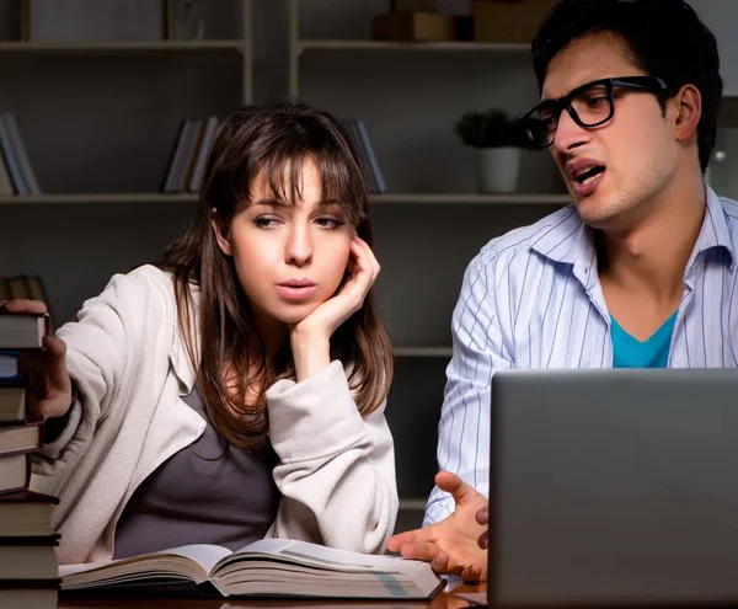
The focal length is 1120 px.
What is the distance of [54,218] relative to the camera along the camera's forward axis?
387cm

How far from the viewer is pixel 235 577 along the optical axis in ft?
3.61

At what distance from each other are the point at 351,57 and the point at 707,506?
129 inches

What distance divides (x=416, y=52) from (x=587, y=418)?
3.13 metres

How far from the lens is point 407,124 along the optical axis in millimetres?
3930

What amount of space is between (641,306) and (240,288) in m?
0.73

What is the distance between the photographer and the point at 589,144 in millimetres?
1891

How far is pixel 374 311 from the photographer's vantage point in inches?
67.9

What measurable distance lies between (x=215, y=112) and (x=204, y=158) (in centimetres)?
39

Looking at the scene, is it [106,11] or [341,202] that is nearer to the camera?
[341,202]

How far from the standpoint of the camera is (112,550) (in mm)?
1494

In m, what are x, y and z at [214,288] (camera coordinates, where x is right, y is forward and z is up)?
(-0.22, 1.63, 0.02)

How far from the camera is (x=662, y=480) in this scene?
2.74 ft

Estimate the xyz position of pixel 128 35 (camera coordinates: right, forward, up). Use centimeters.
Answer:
(-81, 376, 90)

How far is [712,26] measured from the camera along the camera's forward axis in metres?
3.42

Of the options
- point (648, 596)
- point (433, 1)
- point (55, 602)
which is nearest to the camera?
point (648, 596)

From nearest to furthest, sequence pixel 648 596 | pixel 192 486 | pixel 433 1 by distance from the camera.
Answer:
pixel 648 596
pixel 192 486
pixel 433 1

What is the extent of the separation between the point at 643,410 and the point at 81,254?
3.27 m

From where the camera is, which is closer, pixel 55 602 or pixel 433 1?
pixel 55 602

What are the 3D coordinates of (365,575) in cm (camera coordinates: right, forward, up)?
(0, 112, -27)

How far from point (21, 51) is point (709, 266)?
241 cm

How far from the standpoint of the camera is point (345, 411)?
4.80ft
